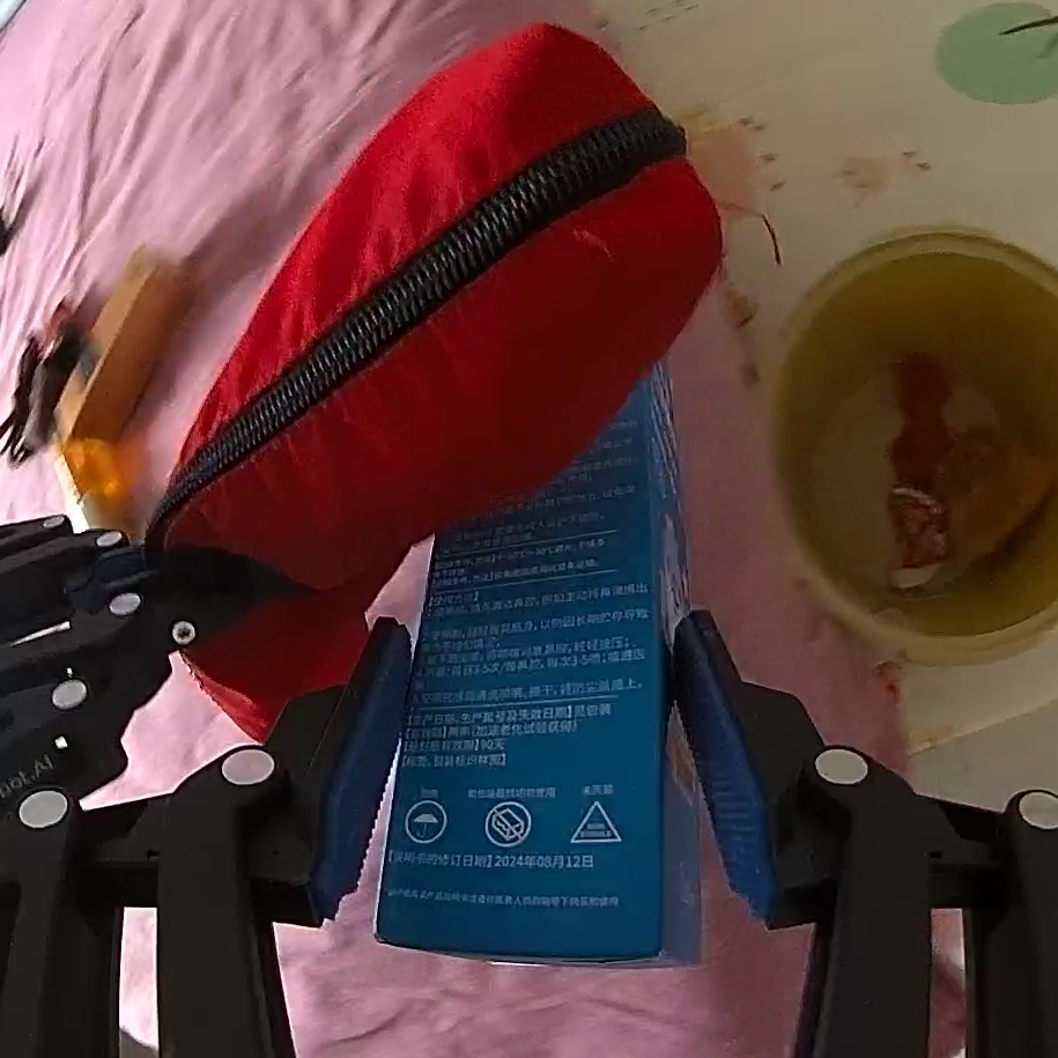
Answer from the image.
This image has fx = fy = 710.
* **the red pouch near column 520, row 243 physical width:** 2.3 inches
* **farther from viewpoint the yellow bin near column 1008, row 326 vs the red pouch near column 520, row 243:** the yellow bin
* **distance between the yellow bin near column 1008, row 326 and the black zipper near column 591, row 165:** 20.9 inches
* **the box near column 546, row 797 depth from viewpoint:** 3.9 inches
